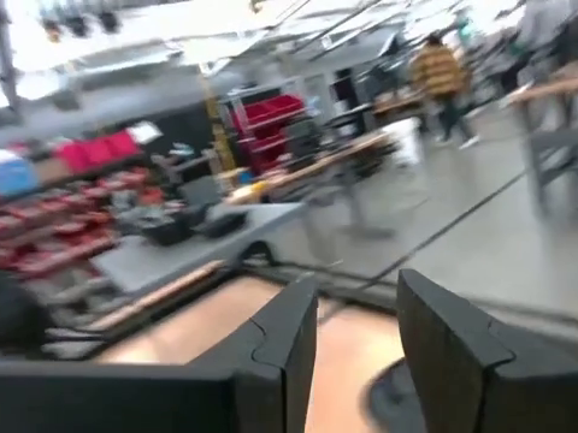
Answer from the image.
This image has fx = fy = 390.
farther from lens, the spot at pixel 455,18 or the spot at pixel 489,211: the spot at pixel 455,18
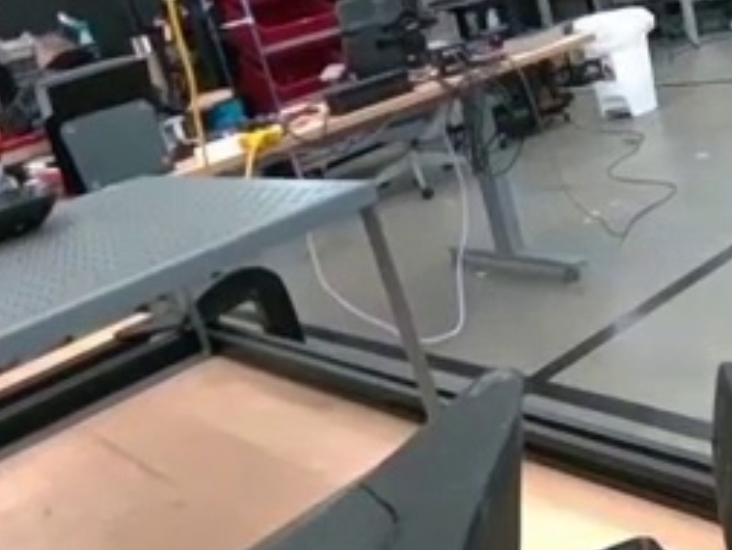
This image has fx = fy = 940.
farther from lens, the spot at pixel 435,85 or the spot at pixel 366,50: the spot at pixel 366,50
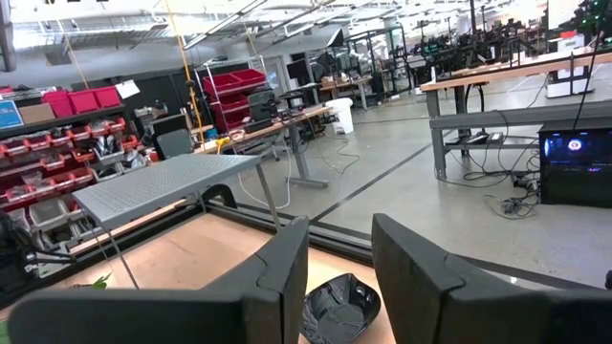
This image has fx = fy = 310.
farther from lens, the spot at pixel 404,290 or the spot at pixel 402,69: the spot at pixel 402,69
